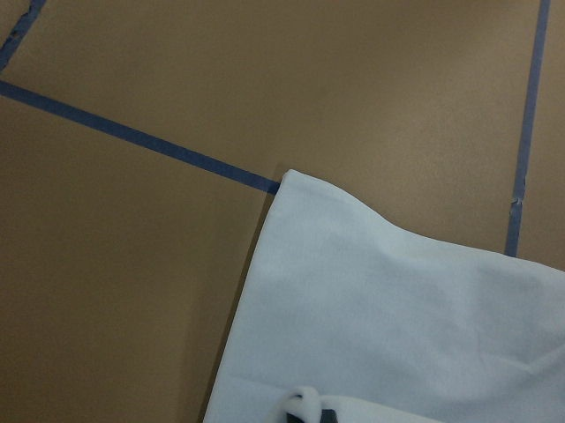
the spot at column 172, row 226 observed depth (meters): 0.280
farther from lens, the spot at column 97, row 107 or the spot at column 499, row 24: spot at column 499, row 24
distance from camera to the spot at column 270, row 173 (meters): 0.300
